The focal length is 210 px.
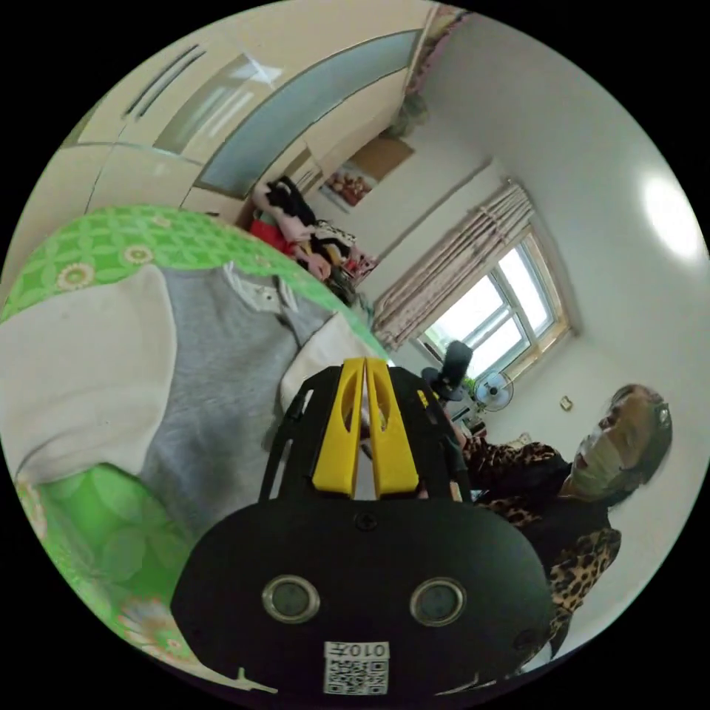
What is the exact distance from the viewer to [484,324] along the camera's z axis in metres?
3.009

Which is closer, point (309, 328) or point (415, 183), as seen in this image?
point (309, 328)

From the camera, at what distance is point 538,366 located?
2837 millimetres

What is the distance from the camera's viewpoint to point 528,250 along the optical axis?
2.103m

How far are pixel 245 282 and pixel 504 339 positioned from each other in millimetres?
3861

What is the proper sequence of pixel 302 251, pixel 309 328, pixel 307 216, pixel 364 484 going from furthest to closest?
pixel 302 251, pixel 307 216, pixel 309 328, pixel 364 484

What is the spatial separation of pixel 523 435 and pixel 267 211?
4.112 metres

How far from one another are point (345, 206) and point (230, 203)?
151.0 centimetres

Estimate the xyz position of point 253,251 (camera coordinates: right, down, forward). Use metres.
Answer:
(-0.382, -0.407, 0.645)

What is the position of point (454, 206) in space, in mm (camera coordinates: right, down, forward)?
(1138, -1812, 1863)

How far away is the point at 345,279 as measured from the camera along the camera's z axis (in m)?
2.290

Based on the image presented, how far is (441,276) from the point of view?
208.8 cm

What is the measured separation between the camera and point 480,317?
2.971 m

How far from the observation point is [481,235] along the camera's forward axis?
184.7 centimetres

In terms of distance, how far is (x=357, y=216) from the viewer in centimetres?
205.7

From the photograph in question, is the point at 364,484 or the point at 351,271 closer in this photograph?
the point at 364,484

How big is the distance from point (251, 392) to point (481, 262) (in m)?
2.711

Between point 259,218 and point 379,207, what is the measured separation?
61.24 inches

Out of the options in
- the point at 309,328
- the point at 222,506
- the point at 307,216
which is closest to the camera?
the point at 222,506

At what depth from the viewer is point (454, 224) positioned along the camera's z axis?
195.3 cm

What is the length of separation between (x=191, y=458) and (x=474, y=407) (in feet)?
12.335

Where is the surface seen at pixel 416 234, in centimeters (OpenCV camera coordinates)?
(68.8, -147.3, 207.5)

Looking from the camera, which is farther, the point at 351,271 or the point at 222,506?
the point at 351,271
